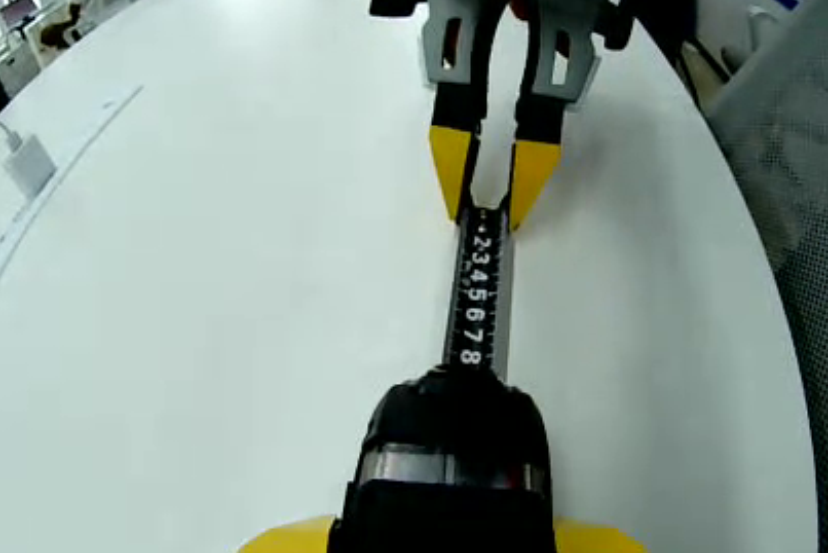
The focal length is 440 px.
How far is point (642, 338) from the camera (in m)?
0.194
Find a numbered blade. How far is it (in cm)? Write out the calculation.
Pixel: (479, 297)
Edges: (456, 286), (509, 292)
Span in the image = √((509 − 456)² + (292 − 286)²) = 53 px
Physical span ≈ 2.5 cm
Distance from the camera = focal length × physical span ÷ span in the image = 440 × 2.5 ÷ 53 = 20.8 cm
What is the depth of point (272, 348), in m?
0.188
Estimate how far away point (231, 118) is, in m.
0.295
